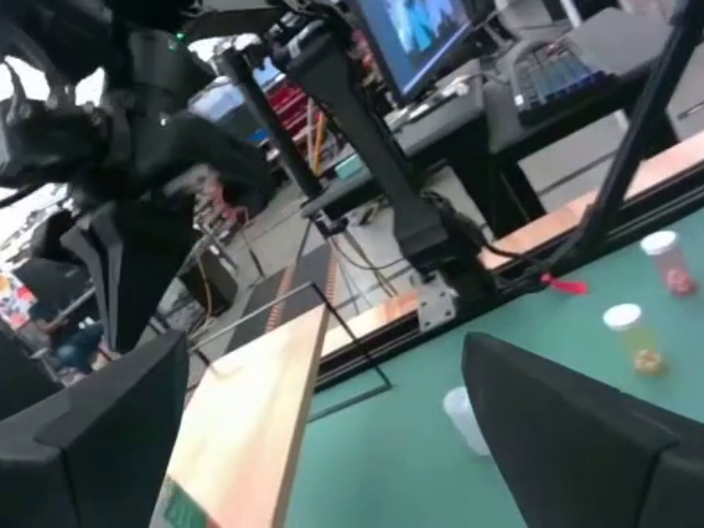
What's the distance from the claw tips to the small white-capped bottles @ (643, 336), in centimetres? 39.7 cm.
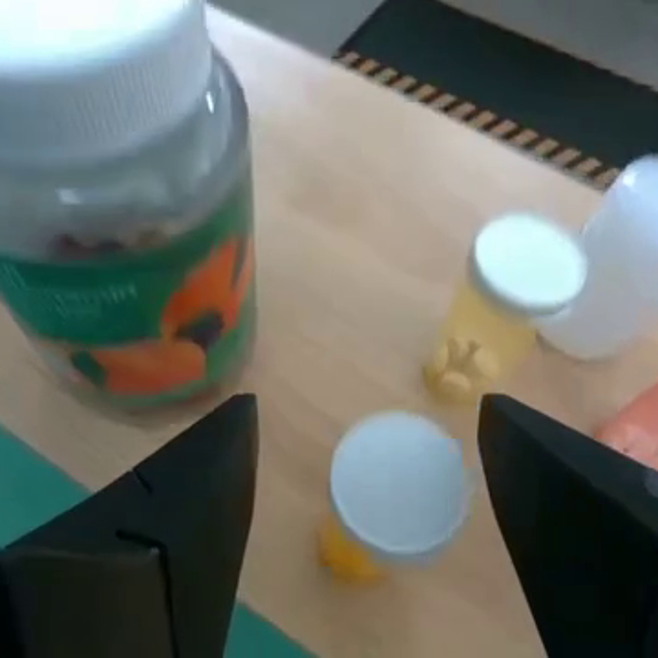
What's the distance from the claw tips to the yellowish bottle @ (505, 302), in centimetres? 4.7 cm.
